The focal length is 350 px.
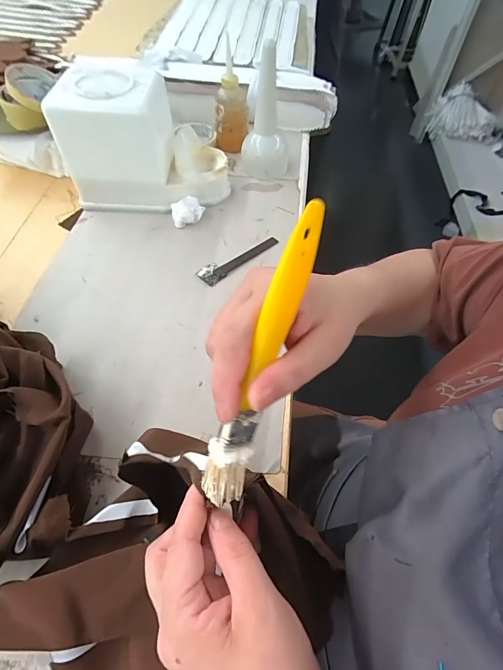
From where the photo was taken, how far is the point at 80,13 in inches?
42.45

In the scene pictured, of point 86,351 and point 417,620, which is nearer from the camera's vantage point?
point 417,620

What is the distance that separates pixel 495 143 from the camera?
1.932 m

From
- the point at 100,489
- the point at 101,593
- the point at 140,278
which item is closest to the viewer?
the point at 101,593

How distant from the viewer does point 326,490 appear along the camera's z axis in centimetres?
39.9

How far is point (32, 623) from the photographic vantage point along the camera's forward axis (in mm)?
240

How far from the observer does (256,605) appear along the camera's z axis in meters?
0.166

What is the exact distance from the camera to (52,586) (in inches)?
9.99

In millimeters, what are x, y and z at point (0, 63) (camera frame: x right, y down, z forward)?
(-532, -571, 802)

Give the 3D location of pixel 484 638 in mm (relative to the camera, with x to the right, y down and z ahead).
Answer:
(121, 158, 169)

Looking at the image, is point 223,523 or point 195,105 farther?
point 195,105

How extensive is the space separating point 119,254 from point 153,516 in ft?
1.307

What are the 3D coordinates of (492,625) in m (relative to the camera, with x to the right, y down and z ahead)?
(0.124, 0.149, 0.167)

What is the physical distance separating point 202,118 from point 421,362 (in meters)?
0.678

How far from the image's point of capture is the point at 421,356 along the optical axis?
0.539 metres

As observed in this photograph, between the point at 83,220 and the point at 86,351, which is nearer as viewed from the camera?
the point at 86,351

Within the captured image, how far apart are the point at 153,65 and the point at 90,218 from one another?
1.416 ft

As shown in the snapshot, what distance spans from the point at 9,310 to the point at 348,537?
0.513 metres

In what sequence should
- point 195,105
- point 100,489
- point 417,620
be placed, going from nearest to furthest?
point 417,620 < point 100,489 < point 195,105

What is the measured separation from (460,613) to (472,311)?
0.221 meters

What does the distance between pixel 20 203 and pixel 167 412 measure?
1.581 feet

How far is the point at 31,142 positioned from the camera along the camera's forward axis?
0.623 meters

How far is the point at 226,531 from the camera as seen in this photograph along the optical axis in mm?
194
